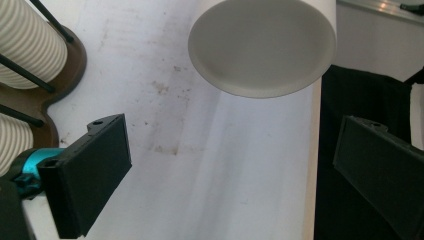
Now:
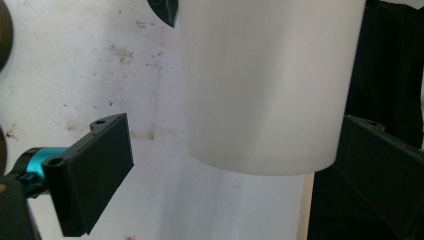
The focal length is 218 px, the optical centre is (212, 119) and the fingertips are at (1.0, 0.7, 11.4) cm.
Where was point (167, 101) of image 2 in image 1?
[191, 125]
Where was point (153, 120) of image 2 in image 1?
[178, 139]
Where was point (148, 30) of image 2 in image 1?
[182, 73]
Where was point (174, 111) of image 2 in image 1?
[195, 133]
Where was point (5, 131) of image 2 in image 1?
[60, 138]
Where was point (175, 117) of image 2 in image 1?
[196, 138]
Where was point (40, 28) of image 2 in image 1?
[104, 66]
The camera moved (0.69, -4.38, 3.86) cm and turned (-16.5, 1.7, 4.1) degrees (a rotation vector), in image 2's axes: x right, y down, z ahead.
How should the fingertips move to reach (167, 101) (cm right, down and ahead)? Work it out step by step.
Same point in image 1: (191, 125)
Lens distortion: small
Corrected for the turn = (191, 125) rotated by (16.5, -1.7, -4.1) degrees = (182, 63)
Disparity in y = 63 − 101 = -38 px
Pixels from centre = 63 − 119 = -56 px
Depth = (focal length × move down − pixels from centre × move ahead) ÷ disparity = (218 × (-4.38) − (-56) × 3.86) ÷ (-38) = (-954.84 − (-216.16)) ÷ (-38) = -738.68 ÷ (-38) = 19.4 cm
Right of the camera = (x − centre x) × depth ÷ focal length = (167 − 212) × 19.4 ÷ 218 = -4.0 cm
Down from the camera = (y − centre y) × depth ÷ focal length = (101 − 119) × 19.4 ÷ 218 = -1.6 cm
Offset = (right, down, depth) − fingertips = (-4.0, -1.6, 19.4) − (1.0, 0.7, 11.4) = (-5.0, -2.3, 8.0) cm
Between the fingers? no
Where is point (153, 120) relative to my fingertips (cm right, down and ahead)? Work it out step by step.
Same point in image 1: (178, 139)
Lens distortion: small
Corrected for the turn = (178, 139) rotated by (16.5, -1.7, -4.1) degrees = (170, 78)
Disparity in y = 78 − 120 = -42 px
Pixels from centre = 78 − 119 = -41 px
Depth = (focal length × move down − pixels from centre × move ahead) ÷ disparity = (218 × (-4.38) − (-41) × 3.86) ÷ (-42) = (-954.84 − (-158.26)) ÷ (-42) = -796.58 ÷ (-42) = 19.0 cm
Right of the camera = (x − centre x) × depth ÷ focal length = (153 − 212) × 19.0 ÷ 218 = -5.1 cm
Down from the camera = (y − centre y) × depth ÷ focal length = (120 − 119) × 19.0 ÷ 218 = 0.1 cm
Offset = (right, down, depth) − fingertips = (-5.1, 0.1, 19.0) − (1.0, 0.7, 11.4) = (-6.1, -0.6, 7.6) cm
Between the fingers? no
